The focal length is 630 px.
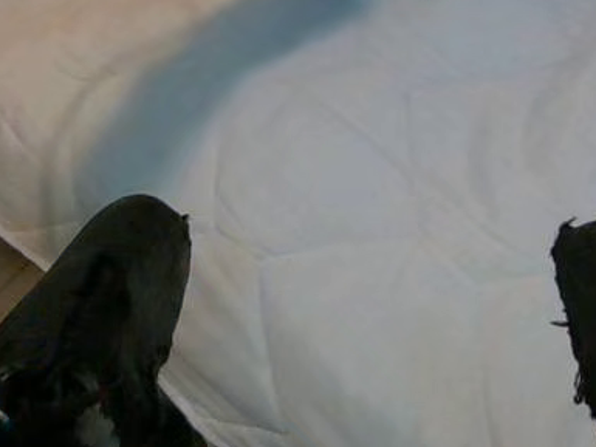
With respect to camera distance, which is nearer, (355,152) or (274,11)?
(355,152)

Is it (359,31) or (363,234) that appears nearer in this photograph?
(363,234)

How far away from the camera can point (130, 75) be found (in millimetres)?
407

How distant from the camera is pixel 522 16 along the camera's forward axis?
1.121ft

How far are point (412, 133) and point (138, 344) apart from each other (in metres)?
0.27

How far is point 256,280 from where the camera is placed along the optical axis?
1.084 feet

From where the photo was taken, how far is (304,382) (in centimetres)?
31.4

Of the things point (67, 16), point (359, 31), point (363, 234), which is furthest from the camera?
point (67, 16)

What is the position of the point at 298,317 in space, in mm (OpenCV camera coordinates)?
(0, 47, 317)

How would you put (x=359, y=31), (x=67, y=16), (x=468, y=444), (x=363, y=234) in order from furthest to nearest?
(x=67, y=16) > (x=359, y=31) > (x=363, y=234) > (x=468, y=444)

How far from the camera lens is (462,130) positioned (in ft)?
1.06

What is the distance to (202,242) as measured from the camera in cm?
34.9

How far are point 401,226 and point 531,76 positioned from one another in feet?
0.36

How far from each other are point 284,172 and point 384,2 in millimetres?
126

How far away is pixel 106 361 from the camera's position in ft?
0.23

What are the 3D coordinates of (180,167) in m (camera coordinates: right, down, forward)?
(-0.069, -0.033, 0.369)

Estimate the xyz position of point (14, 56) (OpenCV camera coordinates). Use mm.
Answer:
(-204, -120, 446)

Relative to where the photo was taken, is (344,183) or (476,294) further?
(344,183)

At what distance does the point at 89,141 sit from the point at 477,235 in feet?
0.82

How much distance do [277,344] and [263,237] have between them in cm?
5.5

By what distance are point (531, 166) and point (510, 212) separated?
0.090ft

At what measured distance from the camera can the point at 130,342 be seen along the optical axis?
7.9cm

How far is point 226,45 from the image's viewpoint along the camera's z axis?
39.2cm
